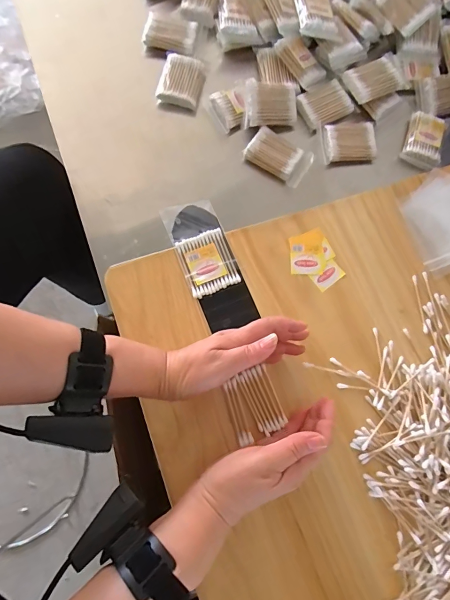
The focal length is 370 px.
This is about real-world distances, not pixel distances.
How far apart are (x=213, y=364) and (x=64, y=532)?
73.4cm

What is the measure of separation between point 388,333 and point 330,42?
0.442 meters

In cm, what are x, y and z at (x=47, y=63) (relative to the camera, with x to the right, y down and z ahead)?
(-28.5, -38.0, 59.9)

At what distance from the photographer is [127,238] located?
51.3 cm

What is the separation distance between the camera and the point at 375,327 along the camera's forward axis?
17.62 inches

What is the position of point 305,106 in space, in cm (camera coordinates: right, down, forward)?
(11.9, -28.6, 55.2)

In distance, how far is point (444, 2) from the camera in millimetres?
597

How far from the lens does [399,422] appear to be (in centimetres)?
41.8

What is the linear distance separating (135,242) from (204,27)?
373 mm

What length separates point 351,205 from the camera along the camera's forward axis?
483 mm

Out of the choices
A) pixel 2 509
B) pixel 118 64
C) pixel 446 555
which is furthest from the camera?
pixel 2 509

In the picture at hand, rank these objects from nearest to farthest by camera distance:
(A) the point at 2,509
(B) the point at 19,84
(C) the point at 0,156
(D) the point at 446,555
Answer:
(D) the point at 446,555
(C) the point at 0,156
(A) the point at 2,509
(B) the point at 19,84

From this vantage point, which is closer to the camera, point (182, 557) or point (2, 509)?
point (182, 557)

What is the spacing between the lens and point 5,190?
1.633 ft

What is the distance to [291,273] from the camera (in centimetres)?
45.8

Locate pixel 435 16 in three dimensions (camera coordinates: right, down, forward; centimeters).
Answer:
(31.9, -42.9, 56.5)

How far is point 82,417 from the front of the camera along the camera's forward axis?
32.0 cm

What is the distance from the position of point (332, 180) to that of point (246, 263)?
0.222 m

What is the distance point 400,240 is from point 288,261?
150 millimetres

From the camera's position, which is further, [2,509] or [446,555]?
[2,509]

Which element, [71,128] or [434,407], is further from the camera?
[71,128]

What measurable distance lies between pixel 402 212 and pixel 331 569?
0.424m

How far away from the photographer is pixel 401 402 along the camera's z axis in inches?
16.72
